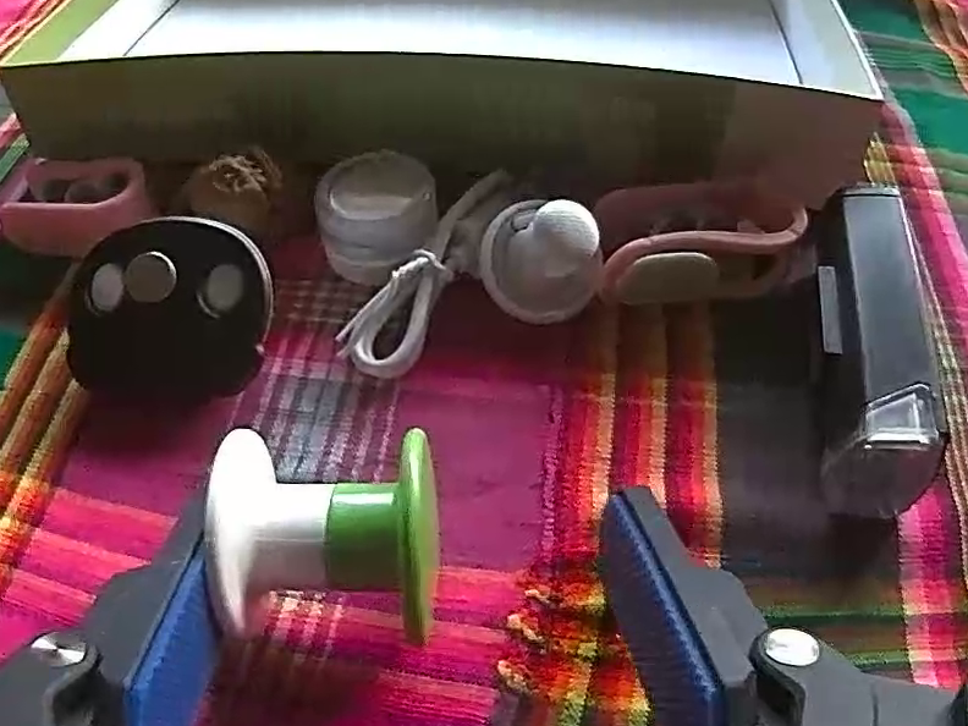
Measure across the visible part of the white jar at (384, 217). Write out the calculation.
Actual span ≈ 2.6 cm
Edge pixels: (317, 225), (437, 211)
Span in the image = √((437 - 317)² + (225 - 211)²) = 121 px
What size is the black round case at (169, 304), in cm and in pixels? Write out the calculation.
Actual span ≈ 3.8 cm
Edge pixels: (164, 402), (174, 216)
Span in the image = √((174 - 164)² + (402 - 216)²) = 186 px
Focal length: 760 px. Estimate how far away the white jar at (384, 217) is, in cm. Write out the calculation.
Distance from the camera = focal length × actual span / span in the image = 760 × 2.6 / 121 = 16.3 cm
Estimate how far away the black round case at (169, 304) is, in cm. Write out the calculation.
Distance from the camera = focal length × actual span / span in the image = 760 × 3.8 / 186 = 15.5 cm
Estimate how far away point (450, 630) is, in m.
0.116
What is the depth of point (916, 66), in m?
0.215
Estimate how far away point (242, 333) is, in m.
0.145
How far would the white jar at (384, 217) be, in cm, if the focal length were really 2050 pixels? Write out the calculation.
Distance from the camera = focal length × actual span / span in the image = 2050 × 2.6 / 121 = 44.0 cm
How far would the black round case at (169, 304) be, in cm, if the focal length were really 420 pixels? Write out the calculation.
Distance from the camera = focal length × actual span / span in the image = 420 × 3.8 / 186 = 8.6 cm
